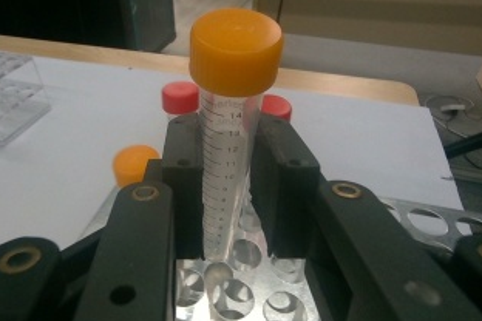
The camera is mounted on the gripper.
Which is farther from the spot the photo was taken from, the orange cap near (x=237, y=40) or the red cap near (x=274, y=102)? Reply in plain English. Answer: For the orange cap near (x=237, y=40) versus the red cap near (x=274, y=102), the deeper object is the red cap.
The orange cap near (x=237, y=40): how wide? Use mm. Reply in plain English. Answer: Side to side, the width of the orange cap near (x=237, y=40) is about 18 mm.
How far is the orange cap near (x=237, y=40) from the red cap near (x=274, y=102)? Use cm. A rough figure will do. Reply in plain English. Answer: As the crow flies, the orange cap near (x=237, y=40) to the red cap near (x=274, y=102) is 10 cm.
